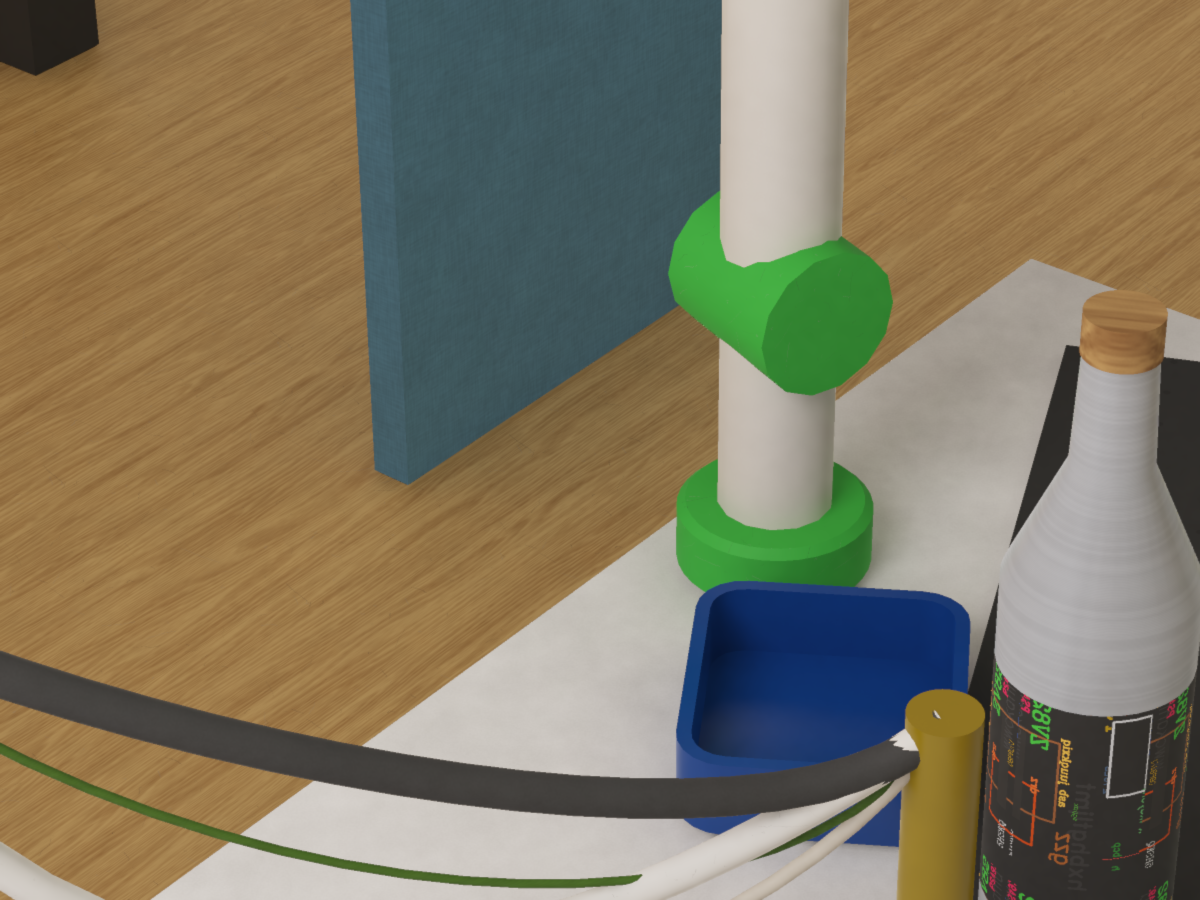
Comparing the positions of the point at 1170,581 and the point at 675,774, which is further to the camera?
the point at 675,774

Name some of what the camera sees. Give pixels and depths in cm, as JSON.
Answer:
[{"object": "tray", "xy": [810, 680], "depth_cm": 154.8}]

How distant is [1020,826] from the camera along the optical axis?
1328 millimetres

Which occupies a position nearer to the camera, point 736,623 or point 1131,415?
point 1131,415

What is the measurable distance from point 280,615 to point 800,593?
5.509 ft

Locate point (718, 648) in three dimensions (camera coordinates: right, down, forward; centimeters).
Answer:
(5.3, 8.9, 156.1)

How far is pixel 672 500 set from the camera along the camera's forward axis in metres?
3.332

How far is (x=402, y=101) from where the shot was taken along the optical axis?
10.299ft

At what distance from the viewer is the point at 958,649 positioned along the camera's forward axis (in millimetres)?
1510

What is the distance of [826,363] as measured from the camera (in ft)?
5.054

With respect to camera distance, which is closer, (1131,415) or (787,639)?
(1131,415)

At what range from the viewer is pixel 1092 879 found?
1327mm

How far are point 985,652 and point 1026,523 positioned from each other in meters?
0.286

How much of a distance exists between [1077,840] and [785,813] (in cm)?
19.9

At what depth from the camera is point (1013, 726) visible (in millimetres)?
1309

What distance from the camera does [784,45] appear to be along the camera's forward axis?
146.2 centimetres

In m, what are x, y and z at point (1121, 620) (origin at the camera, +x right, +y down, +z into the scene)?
(0.189, 0.062, 1.263)

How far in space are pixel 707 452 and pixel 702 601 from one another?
1863 millimetres
